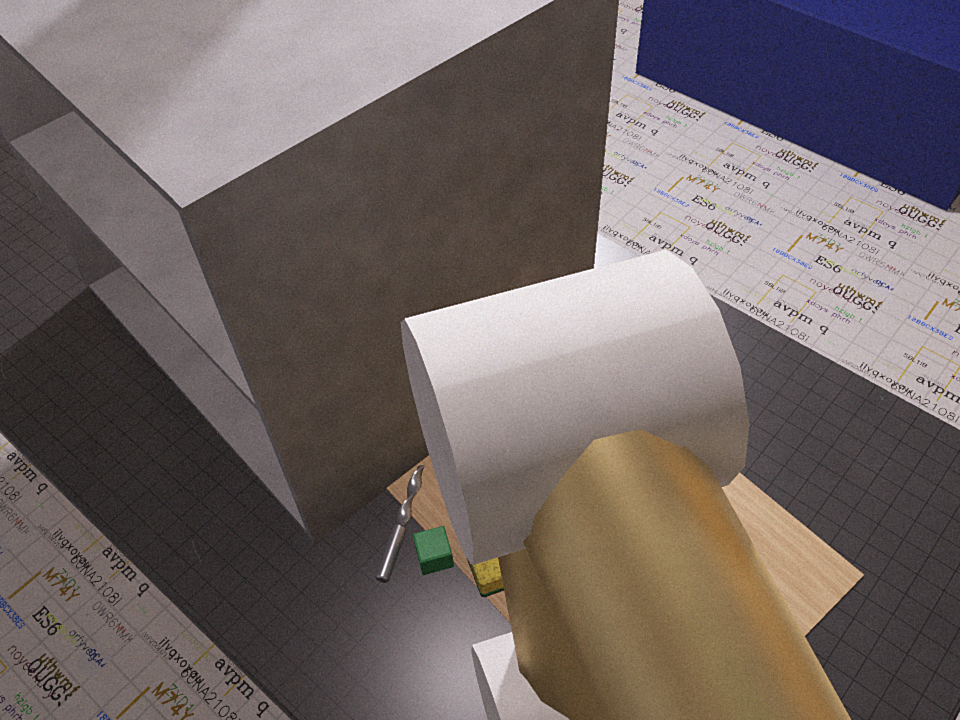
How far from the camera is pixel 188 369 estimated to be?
0.84m

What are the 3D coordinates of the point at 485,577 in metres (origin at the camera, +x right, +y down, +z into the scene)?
(0.004, 0.164, 0.689)

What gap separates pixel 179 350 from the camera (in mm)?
859

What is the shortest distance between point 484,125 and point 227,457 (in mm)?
390

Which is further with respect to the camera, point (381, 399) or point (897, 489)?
point (897, 489)

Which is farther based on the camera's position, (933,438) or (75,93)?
(933,438)

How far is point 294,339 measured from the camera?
1.869 feet

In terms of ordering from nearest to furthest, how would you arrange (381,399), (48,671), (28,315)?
1. (381,399)
2. (28,315)
3. (48,671)

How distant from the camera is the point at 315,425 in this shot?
0.64 metres

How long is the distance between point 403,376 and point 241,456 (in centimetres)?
19.2

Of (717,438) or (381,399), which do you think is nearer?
(717,438)

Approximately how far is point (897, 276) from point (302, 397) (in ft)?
4.73

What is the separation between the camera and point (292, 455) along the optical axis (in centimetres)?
64.3

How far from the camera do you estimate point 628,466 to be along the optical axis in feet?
1.05

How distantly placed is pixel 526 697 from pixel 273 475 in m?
0.40

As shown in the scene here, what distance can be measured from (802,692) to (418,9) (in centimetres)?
43.2

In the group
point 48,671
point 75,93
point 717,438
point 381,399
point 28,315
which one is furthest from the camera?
point 48,671

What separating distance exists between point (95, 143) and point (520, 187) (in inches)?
14.84

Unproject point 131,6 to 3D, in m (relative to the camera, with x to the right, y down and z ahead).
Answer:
(-0.215, -0.218, 0.564)

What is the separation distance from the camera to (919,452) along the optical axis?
30.47 inches

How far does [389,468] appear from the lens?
0.75 metres

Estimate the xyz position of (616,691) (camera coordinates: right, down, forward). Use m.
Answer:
(0.046, 0.111, 0.306)

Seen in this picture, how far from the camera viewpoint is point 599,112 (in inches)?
25.88
